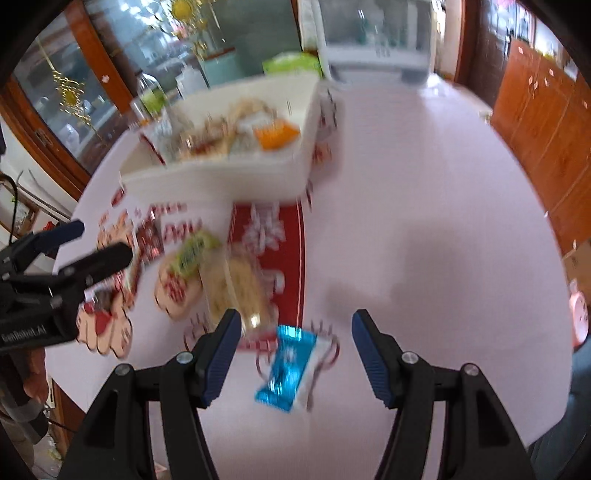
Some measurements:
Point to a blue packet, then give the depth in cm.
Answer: (x=290, y=367), 18.1 centimetres
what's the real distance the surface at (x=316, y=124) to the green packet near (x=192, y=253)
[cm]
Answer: Straight line: 25.4 centimetres.
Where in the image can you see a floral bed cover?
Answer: I can't answer that: there isn't a floral bed cover in the photo.
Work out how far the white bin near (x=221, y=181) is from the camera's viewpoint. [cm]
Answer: Close to 24.6 centimetres.
